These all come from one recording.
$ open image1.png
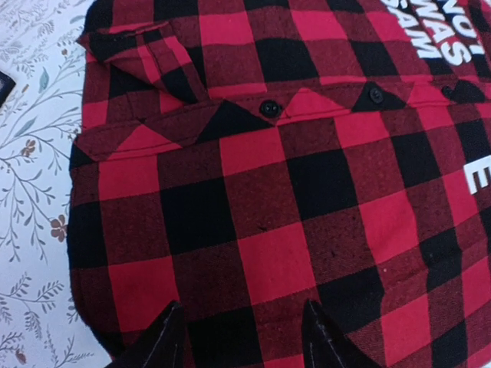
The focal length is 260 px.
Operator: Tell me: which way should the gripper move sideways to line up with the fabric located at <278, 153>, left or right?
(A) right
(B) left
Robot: (A) right
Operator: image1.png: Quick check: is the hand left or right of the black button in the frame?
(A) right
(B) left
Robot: (B) left
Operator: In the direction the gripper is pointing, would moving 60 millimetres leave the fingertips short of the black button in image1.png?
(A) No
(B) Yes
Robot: (B) Yes
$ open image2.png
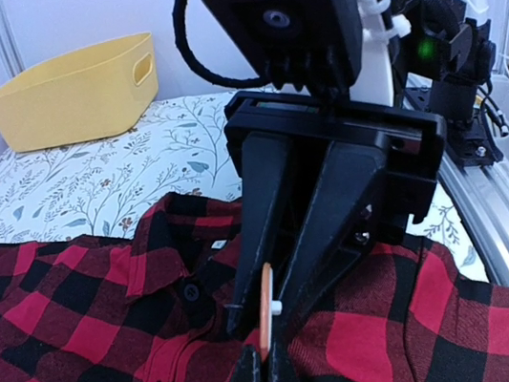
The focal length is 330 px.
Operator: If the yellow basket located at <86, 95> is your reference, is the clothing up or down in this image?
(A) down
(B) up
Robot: (A) down
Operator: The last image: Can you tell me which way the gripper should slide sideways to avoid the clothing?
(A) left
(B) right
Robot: (B) right
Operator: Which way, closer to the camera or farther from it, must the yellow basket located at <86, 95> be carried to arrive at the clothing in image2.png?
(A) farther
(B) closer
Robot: (B) closer
